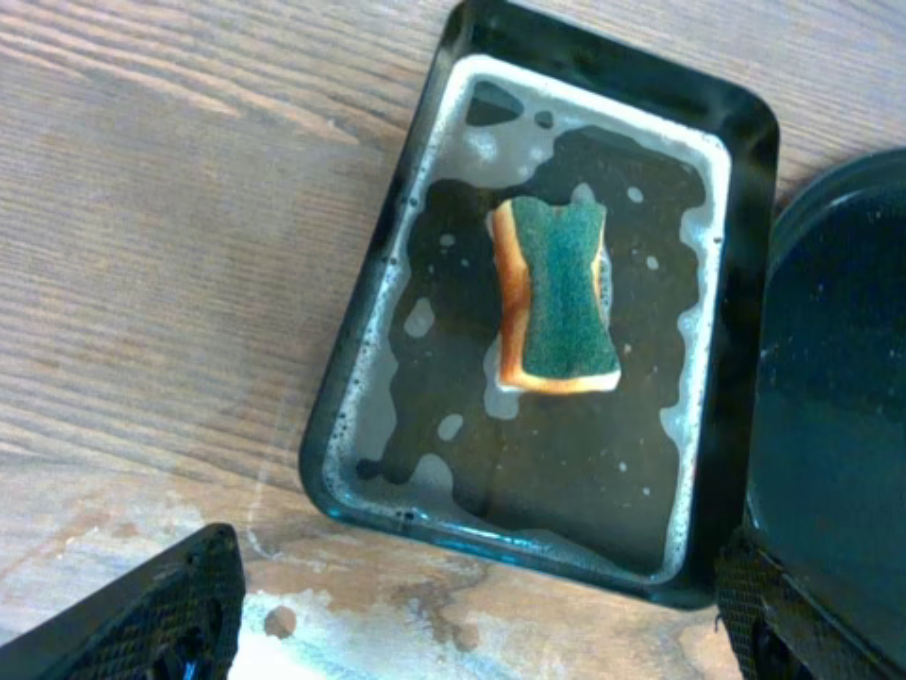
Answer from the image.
Lateral shift needed to align the end effector with the sponge located at column 559, row 352?
Answer:
right by 3.5 cm
What is the remaining forward travel for the fingers to reach the sponge located at column 559, row 352?
Answer:
17.6 cm
Lateral offset, tool tip to the tray located at column 580, row 488?
Answer:
right by 4.6 cm
Along the tool's pointing axis, how far past the tip is the tray located at column 580, row 488?
Answer:
15.7 cm
